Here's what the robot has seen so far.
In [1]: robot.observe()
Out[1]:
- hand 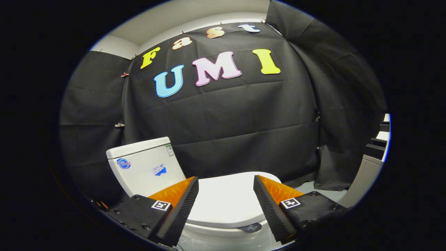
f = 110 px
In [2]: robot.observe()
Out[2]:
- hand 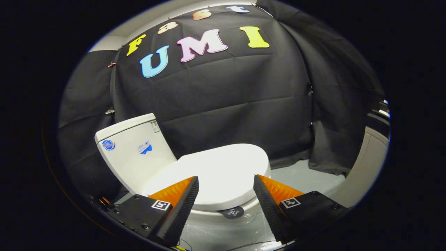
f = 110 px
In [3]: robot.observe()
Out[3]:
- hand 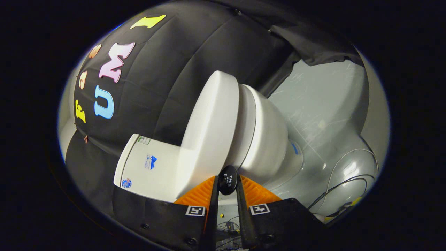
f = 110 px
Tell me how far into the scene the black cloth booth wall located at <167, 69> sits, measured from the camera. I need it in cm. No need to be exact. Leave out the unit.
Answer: 53
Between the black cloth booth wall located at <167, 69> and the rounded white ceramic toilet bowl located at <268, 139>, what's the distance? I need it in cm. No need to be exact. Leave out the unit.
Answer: 69
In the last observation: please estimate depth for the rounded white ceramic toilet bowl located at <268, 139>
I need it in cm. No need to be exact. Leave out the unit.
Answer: 18
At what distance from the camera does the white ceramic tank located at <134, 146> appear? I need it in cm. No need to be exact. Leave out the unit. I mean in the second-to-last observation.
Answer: 37
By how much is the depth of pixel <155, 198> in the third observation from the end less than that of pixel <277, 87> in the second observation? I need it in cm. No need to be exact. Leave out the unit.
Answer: 60
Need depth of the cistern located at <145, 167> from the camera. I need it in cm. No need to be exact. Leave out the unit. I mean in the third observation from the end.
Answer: 36
